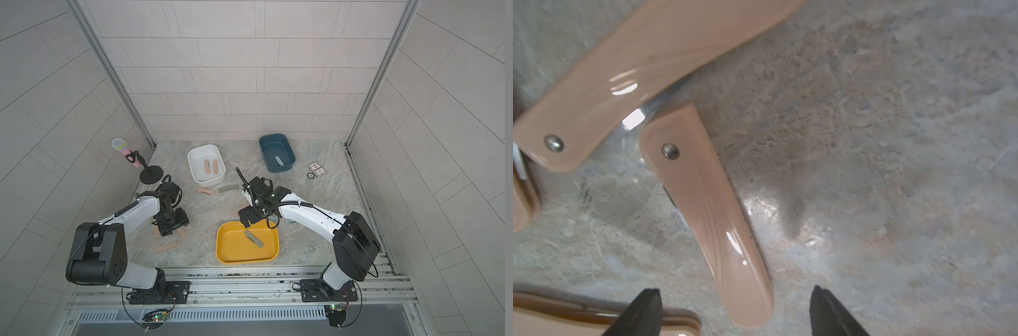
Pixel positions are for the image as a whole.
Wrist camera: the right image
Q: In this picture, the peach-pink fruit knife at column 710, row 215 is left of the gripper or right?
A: The peach-pink fruit knife at column 710, row 215? left.
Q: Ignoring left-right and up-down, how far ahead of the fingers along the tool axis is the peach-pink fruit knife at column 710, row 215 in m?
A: Approx. 0.013 metres.
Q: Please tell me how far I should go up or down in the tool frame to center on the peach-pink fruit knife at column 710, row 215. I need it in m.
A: Estimate: 0.026 metres up.
